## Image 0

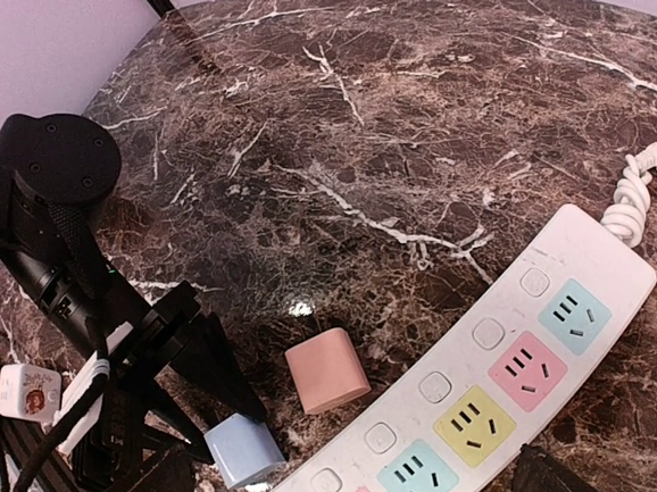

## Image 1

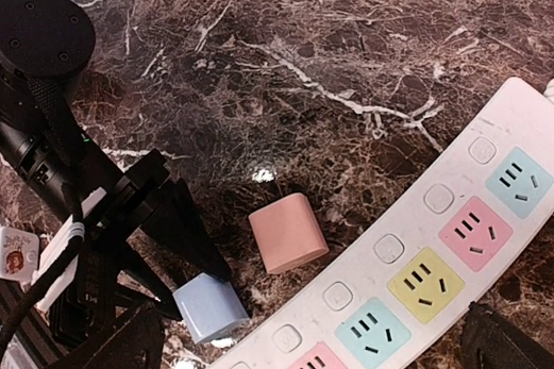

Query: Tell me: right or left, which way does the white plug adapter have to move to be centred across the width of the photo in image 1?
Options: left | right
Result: right
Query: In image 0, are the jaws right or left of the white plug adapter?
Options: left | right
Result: right
